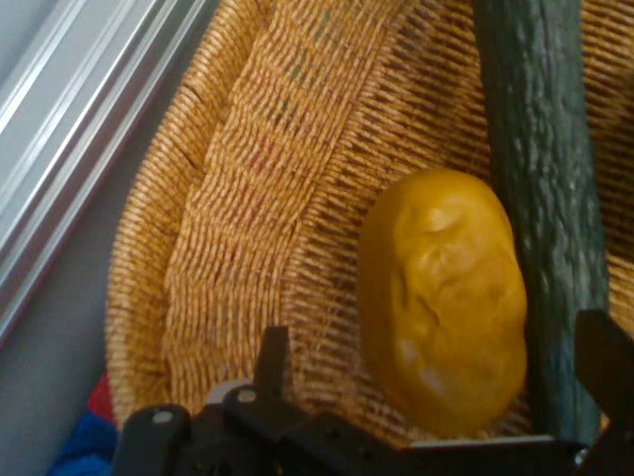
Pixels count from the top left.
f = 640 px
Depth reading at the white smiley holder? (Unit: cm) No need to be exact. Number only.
can't see any white smiley holder

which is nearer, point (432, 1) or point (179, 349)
point (179, 349)

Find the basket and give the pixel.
(237, 222)

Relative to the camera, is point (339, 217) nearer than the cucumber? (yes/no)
no

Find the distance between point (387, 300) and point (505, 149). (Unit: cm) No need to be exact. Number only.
7

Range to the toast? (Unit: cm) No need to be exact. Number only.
toast not visible

